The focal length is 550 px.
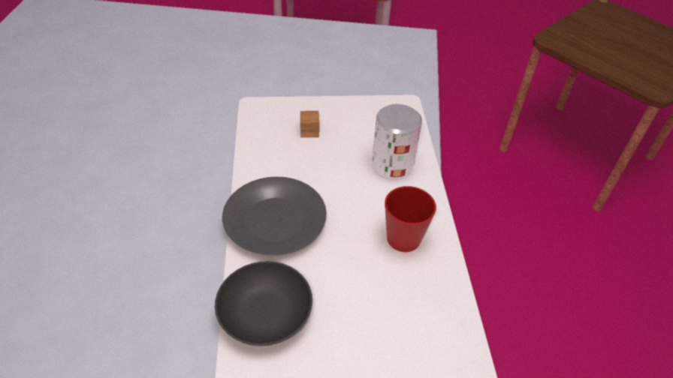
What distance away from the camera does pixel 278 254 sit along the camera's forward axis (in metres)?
0.805

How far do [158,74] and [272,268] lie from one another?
561 millimetres

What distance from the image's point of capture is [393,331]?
2.443ft

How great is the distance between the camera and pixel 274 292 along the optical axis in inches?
30.54

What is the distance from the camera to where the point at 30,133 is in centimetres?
99.5

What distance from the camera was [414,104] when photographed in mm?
1087

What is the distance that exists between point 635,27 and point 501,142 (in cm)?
56.5

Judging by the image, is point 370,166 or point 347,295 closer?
point 347,295

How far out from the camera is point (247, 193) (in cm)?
89.2

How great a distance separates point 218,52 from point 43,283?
61.3 centimetres

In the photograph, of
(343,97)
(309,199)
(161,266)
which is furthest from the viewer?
(343,97)

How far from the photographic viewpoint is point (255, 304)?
2.498ft

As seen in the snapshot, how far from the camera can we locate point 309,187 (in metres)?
0.899

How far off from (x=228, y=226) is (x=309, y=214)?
0.126 meters

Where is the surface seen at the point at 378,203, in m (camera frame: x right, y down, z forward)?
(0.069, 0.024, 0.904)

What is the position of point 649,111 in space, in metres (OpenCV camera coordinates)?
(0.873, -0.217, 1.544)

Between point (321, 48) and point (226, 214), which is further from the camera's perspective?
point (321, 48)
